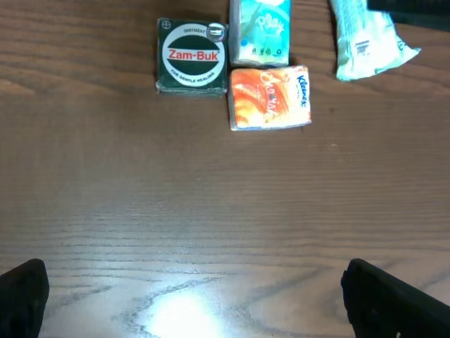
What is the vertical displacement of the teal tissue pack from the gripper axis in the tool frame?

7.5 cm up.

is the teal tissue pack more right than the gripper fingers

Yes.

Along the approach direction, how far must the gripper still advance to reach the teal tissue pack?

~22.9 cm.

